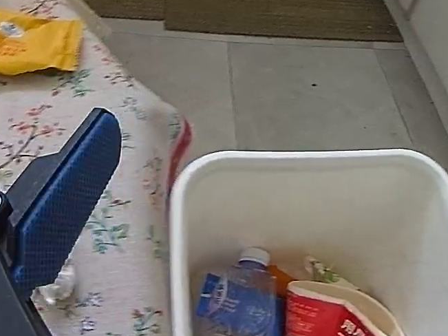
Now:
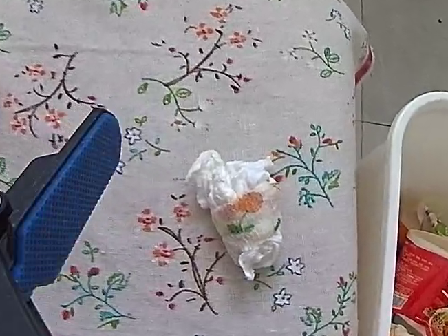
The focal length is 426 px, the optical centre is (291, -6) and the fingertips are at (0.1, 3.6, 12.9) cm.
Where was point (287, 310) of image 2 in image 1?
[92, 334]
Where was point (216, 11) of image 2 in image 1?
[32, 111]
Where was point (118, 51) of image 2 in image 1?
out of view
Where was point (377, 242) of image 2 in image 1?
[171, 283]
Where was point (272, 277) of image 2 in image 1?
[78, 308]
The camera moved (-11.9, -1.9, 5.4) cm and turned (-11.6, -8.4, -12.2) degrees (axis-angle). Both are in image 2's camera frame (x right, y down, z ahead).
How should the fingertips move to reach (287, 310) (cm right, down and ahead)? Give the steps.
Same point in image 1: (92, 334)
Lens distortion: too large to triangulate
Estimated depth ~ 16.2 cm
Right of the camera ~ -0.2 cm
Down from the camera ~ 15.1 cm
Offset = (right, down, depth) - fingertips = (-0.2, 15.1, 16.2) - (0.1, 3.6, 12.9) = (-0.3, 11.5, 3.3) cm
Would closing now pinch that exact spot? no
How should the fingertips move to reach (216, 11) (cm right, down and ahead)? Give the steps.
Same point in image 1: (32, 111)
Lens distortion: too large to triangulate
Estimated depth ~ 25.5 cm
Right of the camera = (x - centre x) * depth / focal length = (216 - 291) * 25.5 / 426 = -4.5 cm
Down from the camera = (y - centre y) * depth / focal length = (11 - (-6)) * 25.5 / 426 = 1.0 cm
Offset = (right, down, depth) - fingertips = (-4.5, 1.0, 25.5) - (0.1, 3.6, 12.9) = (-4.6, -2.6, 12.6) cm
Would closing now pinch that exact spot? no
